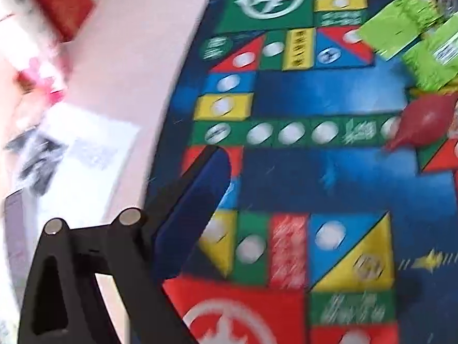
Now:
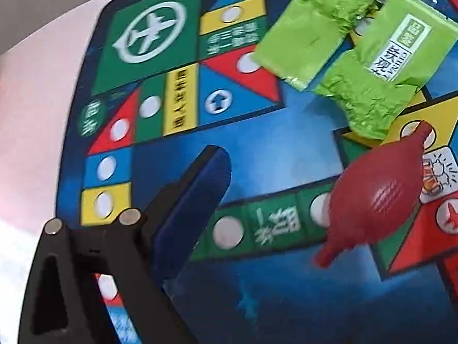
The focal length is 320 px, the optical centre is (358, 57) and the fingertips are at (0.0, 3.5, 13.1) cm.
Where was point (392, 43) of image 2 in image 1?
[448, 44]
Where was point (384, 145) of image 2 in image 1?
[434, 97]
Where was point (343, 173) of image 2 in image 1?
[406, 110]
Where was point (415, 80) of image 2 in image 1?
out of view
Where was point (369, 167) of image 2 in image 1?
[423, 108]
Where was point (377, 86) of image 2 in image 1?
[435, 65]
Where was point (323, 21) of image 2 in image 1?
[407, 21]
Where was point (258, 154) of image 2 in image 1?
[354, 90]
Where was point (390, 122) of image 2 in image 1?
[439, 87]
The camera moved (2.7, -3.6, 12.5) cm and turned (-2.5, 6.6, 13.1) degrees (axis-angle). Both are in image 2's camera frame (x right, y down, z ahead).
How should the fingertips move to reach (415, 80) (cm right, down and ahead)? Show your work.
Match in image 1: out of view, so can't triangulate
Depth by eye ≈ 19.5 cm
Right of the camera = (x - centre x) * depth / focal length = (415 - 358) * 19.5 / 320 = 3.5 cm
Down from the camera = (y - centre y) * depth / focal length = (80 - 57) * 19.5 / 320 = 1.4 cm
Offset = (right, down, depth) - fingertips = (3.5, 1.4, 19.5) - (0.0, 3.5, 13.1) = (3.5, -2.1, 6.4) cm
Would closing now pinch that exact spot? no
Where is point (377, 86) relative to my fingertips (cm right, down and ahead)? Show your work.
Match in image 1: (435, 65)
Lens distortion: small
Without the rotation = (435, 65) rotated by (2.5, -6.6, -13.1) degrees = (395, 38)
Parallax in y = 38 - 86 = -48 px
Pixels from centre = 38 - 57 = -19 px
Depth = (focal length * move down - pixels from centre * move ahead) / parallax = (320 * (-3.6) - (-19) * 12.5) / (-48) = (-1152 - (-237.5)) / (-48) = -914.5 / (-48) = 19.1 cm
Right of the camera = (x - centre x) * depth / focal length = (377 - 358) * 19.1 / 320 = 1.1 cm
Down from the camera = (y - centre y) * depth / focal length = (86 - 57) * 19.1 / 320 = 1.7 cm
Offset = (right, down, depth) - fingertips = (1.1, 1.7, 19.1) - (0.0, 3.5, 13.1) = (1.1, -1.8, 6.0) cm
Would closing now pinch that exact spot? no
